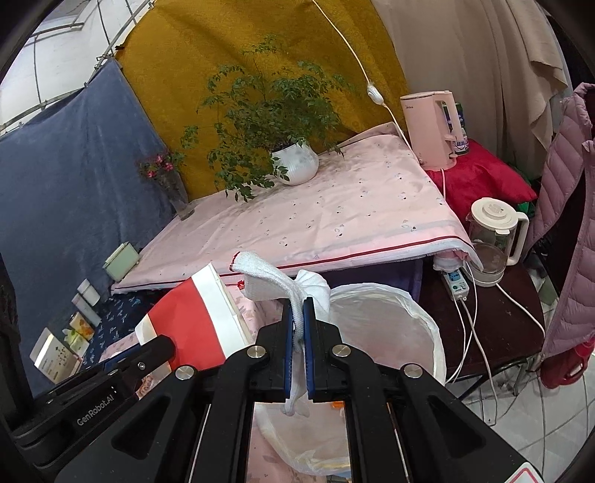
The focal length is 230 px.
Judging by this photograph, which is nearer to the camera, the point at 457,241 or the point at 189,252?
the point at 457,241

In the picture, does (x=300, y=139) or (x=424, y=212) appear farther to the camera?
(x=300, y=139)

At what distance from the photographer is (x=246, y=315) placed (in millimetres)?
177

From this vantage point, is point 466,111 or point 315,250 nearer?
point 315,250

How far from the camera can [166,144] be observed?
39.66 inches

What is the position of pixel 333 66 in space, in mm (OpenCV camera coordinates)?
(125, -661, 632)

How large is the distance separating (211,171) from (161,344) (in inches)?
47.03

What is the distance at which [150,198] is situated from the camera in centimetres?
113.7

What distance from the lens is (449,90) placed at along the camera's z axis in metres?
0.55

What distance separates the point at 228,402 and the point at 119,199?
4.456ft

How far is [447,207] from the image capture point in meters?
0.35

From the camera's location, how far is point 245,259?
0.431 ft

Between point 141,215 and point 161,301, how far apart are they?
1251mm

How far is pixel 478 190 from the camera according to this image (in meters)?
0.51

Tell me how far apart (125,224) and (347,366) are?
136.2 centimetres

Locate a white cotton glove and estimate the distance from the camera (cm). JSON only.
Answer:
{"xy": [286, 286], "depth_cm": 12.0}

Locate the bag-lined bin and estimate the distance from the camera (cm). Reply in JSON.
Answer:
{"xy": [420, 331], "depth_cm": 25.4}

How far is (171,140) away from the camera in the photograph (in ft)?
3.24

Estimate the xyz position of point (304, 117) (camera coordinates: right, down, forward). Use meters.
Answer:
(0.016, -0.380, 0.584)
